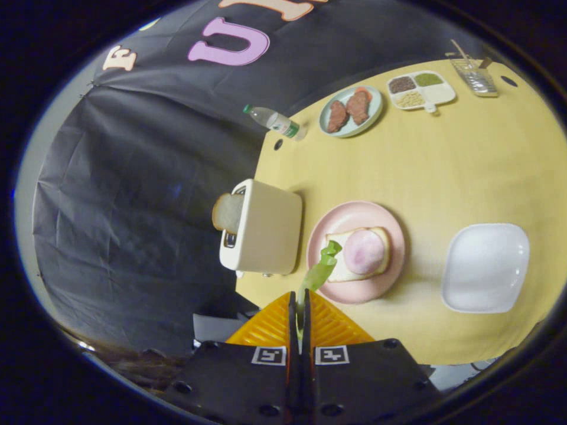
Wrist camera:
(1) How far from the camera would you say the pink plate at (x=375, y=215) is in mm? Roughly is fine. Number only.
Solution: 320
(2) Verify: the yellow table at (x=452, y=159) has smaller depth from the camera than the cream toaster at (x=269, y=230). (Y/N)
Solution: Y
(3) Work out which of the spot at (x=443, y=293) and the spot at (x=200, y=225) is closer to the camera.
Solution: spot at (x=443, y=293)
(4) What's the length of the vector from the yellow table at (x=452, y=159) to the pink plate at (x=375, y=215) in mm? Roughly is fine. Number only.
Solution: 193
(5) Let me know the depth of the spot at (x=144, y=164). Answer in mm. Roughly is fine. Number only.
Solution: 715
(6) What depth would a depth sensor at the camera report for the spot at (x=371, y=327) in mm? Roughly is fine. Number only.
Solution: 267
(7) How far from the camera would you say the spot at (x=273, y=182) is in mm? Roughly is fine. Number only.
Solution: 664
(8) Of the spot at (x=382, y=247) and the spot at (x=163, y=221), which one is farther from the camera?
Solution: spot at (x=163, y=221)
